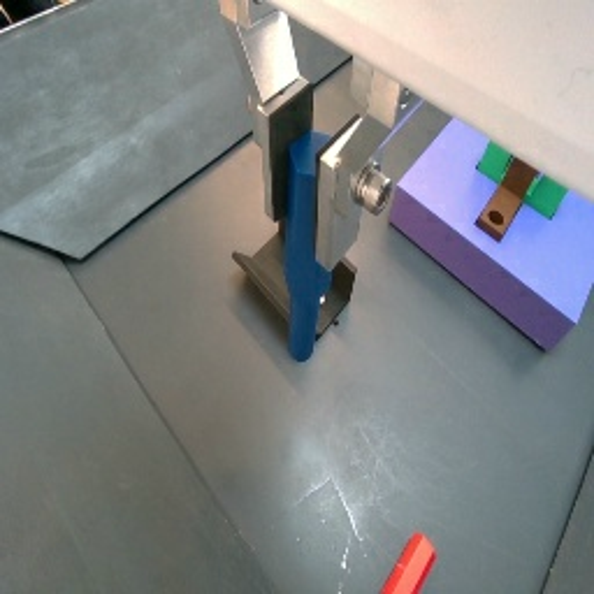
* **greater camera distance (the spot at pixel [89, 500], the spot at pixel [40, 256]):** The spot at pixel [40, 256]
* **depth to the spot at pixel [45, 407]:** 33 cm
* **d(the spot at pixel [89, 500], the spot at pixel [423, 500]):** 30 cm
